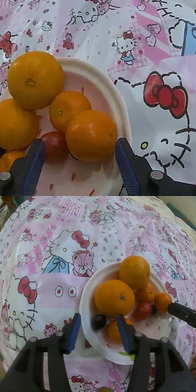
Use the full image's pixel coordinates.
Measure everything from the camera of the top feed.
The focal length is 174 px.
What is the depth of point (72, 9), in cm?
22.4
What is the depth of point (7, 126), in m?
0.174
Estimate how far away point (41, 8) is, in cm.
25.2
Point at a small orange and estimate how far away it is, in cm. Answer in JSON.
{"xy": [90, 136], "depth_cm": 13.0}
